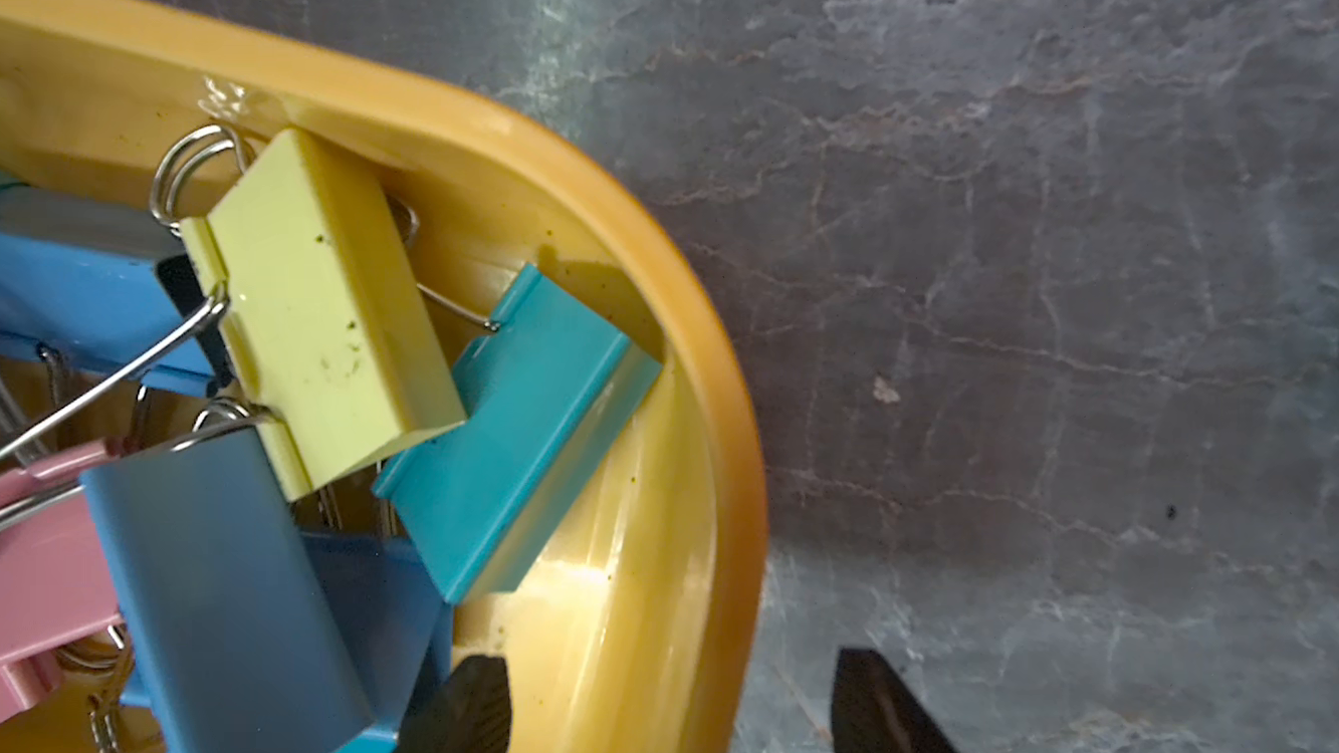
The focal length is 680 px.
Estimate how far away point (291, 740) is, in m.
0.101
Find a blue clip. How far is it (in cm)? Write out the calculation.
Pixel: (483, 487)
Edge pixels: (425, 562), (597, 315)
Size in pixels = √((597 - 425)² + (562 - 315)²) = 301 px
Real size ≈ 4.9 cm
Distance from the camera = focal length × real size / size in pixels = 680 × 4.9 / 301 = 11.1 cm
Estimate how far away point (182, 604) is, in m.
0.098
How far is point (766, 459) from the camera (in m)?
0.144
